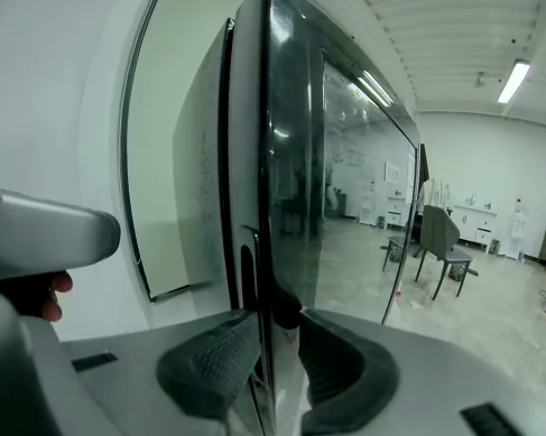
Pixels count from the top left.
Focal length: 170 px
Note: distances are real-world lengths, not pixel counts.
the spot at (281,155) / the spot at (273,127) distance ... 1.6 cm
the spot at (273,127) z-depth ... 8.3 cm
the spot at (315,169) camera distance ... 10.0 cm
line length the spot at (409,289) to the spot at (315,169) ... 184.6 cm
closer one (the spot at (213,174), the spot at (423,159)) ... the spot at (213,174)
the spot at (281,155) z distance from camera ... 8.8 cm
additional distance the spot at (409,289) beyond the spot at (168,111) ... 69.8 cm
